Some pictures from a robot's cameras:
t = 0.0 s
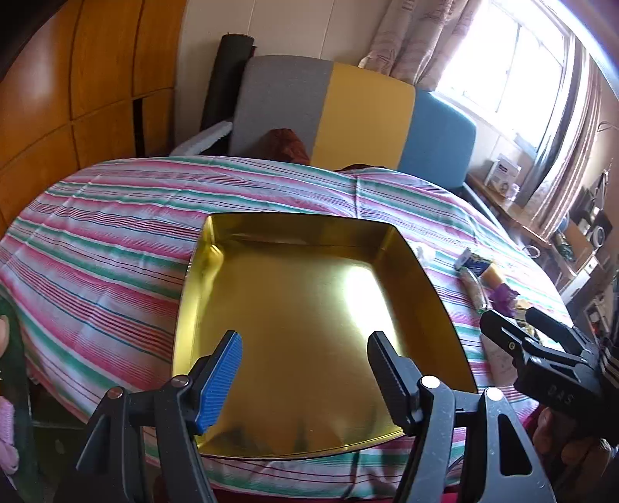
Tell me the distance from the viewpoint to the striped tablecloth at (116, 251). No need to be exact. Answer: 27cm.
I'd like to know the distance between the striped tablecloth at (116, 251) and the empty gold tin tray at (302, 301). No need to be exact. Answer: 29cm.
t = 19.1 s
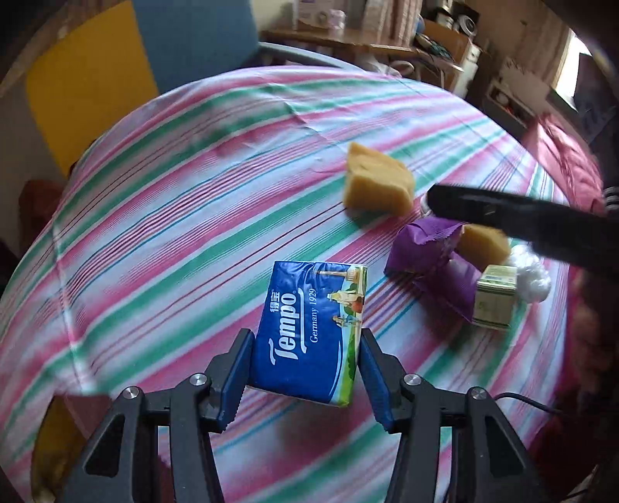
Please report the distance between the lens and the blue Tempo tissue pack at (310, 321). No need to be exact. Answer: 10cm.
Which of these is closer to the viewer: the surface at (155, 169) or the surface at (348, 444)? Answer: The surface at (348, 444).
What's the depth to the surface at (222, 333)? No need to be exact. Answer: 16cm.
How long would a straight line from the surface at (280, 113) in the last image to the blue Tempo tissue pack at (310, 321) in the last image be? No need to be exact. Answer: 27cm.
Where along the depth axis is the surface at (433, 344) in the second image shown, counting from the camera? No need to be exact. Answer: 16cm.
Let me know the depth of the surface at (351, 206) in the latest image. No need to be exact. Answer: 21cm.
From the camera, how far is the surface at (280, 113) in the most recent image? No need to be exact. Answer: 26cm.
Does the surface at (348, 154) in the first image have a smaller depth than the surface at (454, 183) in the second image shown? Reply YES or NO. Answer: NO.
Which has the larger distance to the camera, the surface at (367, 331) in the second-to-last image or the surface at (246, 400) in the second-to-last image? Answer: The surface at (367, 331) in the second-to-last image.
